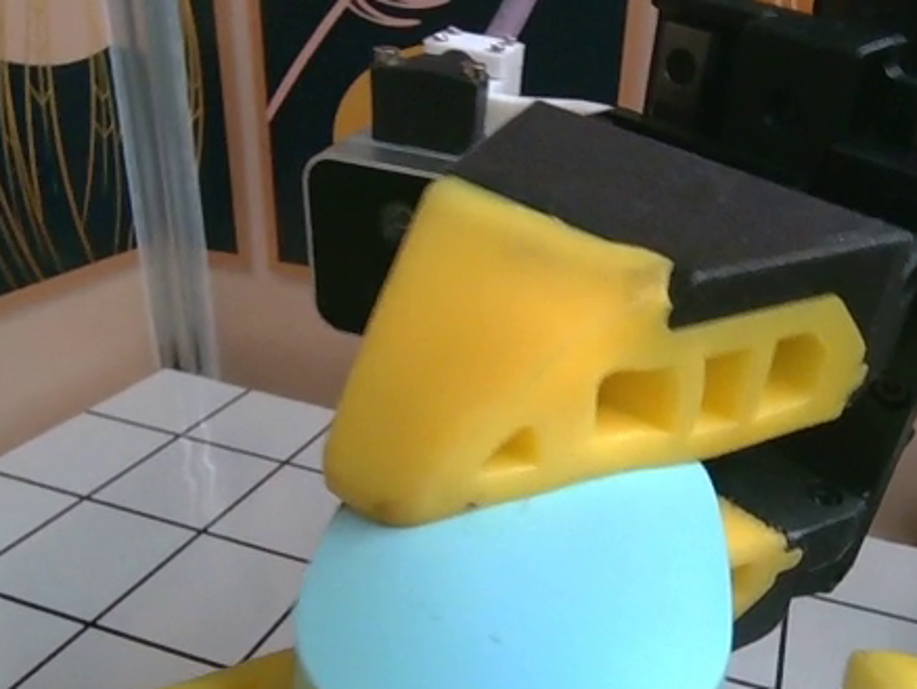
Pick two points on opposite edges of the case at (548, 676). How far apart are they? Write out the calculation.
True span ≈ 3.5 cm
Opposite edges: (298, 676), (723, 676)
Span in the image = 723 - 298 = 425 px
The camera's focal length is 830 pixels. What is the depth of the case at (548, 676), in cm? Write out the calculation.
Depth = focal length × true span / span in the image = 830 × 3.5 / 425 = 6.8 cm
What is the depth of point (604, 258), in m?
0.08
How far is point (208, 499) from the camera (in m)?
0.61
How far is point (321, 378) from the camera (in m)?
0.81
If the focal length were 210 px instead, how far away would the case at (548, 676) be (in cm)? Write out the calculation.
Depth = focal length × true span / span in the image = 210 × 3.5 / 425 = 1.7 cm
